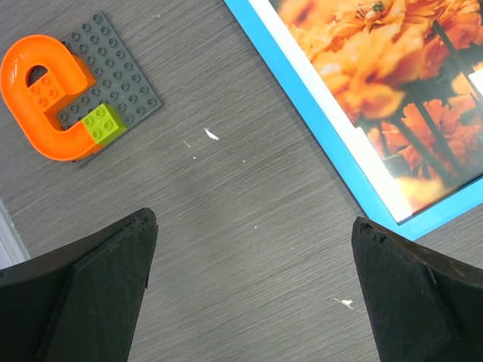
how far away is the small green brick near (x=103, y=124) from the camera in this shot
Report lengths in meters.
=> I'd estimate 0.340 meters.
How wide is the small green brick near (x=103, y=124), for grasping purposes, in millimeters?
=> I'd put it at 35 millimeters.
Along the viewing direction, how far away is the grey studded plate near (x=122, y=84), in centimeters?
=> Looks like 35.6 centimeters.
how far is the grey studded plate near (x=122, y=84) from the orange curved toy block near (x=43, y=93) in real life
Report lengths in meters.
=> approx 0.085 meters
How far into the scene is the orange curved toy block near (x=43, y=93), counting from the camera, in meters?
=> Roughly 0.350 meters.
